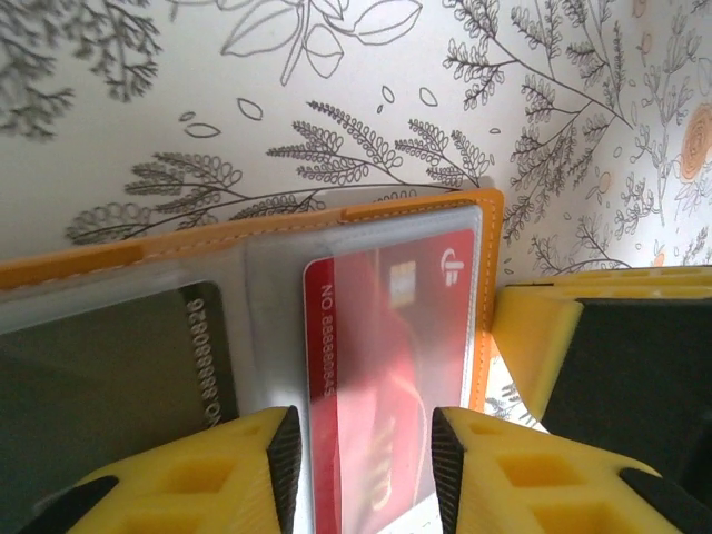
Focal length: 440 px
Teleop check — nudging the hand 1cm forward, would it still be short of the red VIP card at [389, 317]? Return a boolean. True
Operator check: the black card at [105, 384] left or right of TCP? Left.
